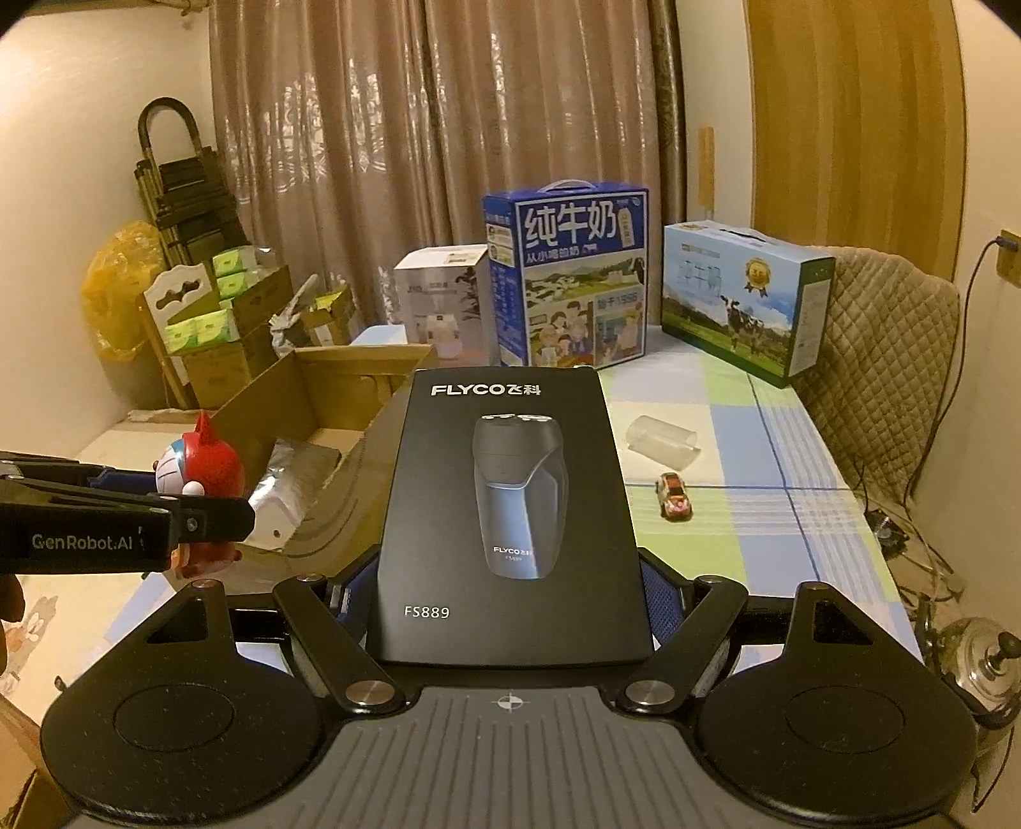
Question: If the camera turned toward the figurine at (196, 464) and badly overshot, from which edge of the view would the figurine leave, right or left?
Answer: right

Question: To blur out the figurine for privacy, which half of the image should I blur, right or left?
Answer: left

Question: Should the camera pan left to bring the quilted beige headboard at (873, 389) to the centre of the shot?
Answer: no

